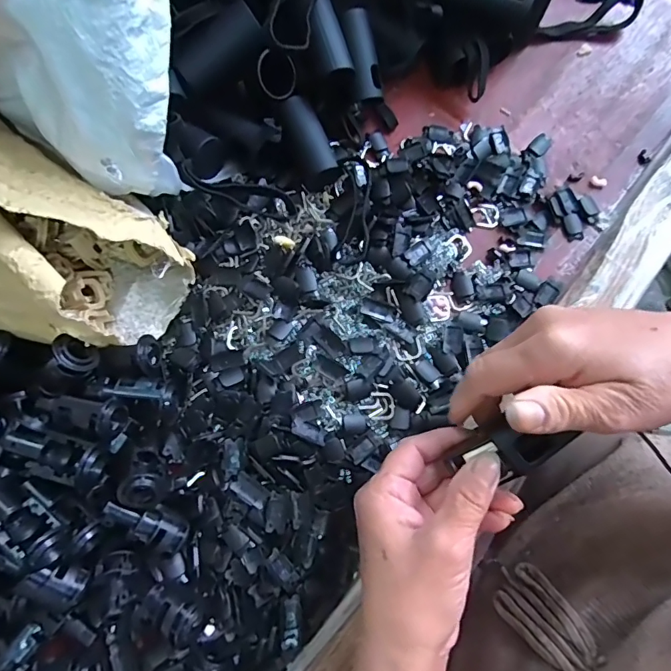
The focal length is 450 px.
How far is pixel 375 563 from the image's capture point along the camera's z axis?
0.690 ft

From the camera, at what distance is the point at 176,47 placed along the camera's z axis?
293 mm

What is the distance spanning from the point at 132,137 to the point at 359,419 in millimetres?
218

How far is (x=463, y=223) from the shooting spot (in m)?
0.336

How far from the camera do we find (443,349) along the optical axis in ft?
1.039

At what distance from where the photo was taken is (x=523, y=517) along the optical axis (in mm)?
393

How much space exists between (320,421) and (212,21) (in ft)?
0.893

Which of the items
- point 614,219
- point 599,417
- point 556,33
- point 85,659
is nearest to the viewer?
point 599,417

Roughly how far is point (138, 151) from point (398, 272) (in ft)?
0.593

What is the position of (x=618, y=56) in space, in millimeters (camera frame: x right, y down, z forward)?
(235, -232, 374)

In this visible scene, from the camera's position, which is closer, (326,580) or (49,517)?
(49,517)

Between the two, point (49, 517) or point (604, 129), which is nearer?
point (49, 517)

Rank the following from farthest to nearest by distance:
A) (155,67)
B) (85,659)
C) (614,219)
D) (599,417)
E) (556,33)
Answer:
(556,33) → (614,219) → (85,659) → (155,67) → (599,417)

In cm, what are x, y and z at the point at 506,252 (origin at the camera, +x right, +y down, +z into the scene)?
(12.7, -6.1, 33.3)

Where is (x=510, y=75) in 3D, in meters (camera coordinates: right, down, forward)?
(0.145, -0.216, 0.374)

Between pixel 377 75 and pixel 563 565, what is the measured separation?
378 millimetres

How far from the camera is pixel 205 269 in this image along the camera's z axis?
0.323m

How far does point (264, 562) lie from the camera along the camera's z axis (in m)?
0.278

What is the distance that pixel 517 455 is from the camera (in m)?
0.225

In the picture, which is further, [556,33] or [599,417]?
[556,33]

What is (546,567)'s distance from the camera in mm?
320

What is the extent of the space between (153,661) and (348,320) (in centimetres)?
24.8

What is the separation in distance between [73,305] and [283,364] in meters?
0.140
